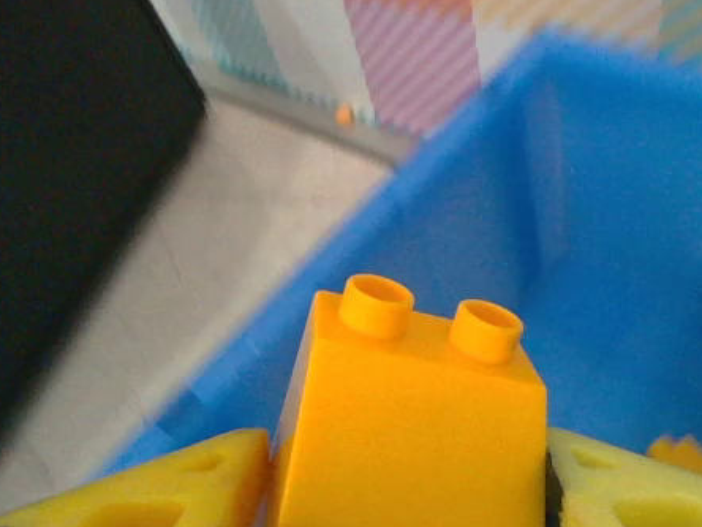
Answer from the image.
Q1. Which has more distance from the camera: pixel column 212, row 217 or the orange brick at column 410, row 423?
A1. Pixel column 212, row 217.

